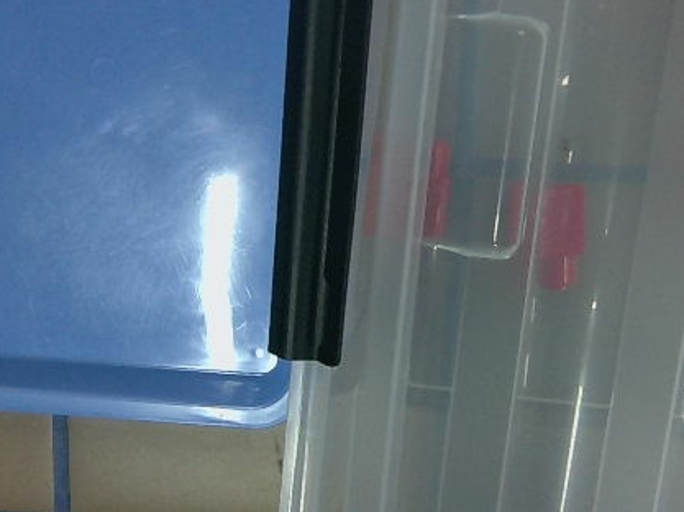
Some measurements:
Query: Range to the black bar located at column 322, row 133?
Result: 26.2 cm
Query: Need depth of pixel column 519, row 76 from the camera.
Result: 43.0 cm
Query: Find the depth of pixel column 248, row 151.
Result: 44.8 cm
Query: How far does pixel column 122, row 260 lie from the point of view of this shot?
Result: 46.2 cm
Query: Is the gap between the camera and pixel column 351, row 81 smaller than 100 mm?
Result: nope
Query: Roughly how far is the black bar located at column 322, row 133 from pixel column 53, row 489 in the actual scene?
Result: 34.4 cm
